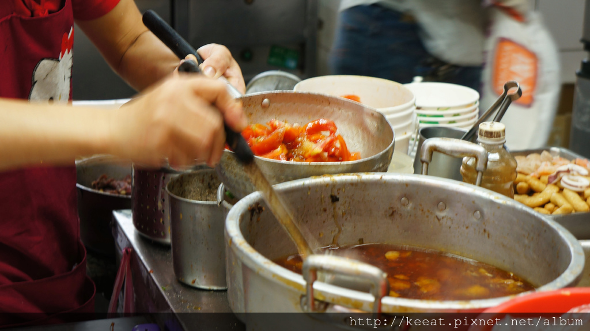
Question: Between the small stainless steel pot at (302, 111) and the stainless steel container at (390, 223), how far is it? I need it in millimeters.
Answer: Around 235 millimeters.

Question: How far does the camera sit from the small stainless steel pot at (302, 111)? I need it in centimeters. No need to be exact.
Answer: Depth: 120 centimeters.

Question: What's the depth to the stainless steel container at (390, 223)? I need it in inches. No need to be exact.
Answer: Maybe 42 inches.

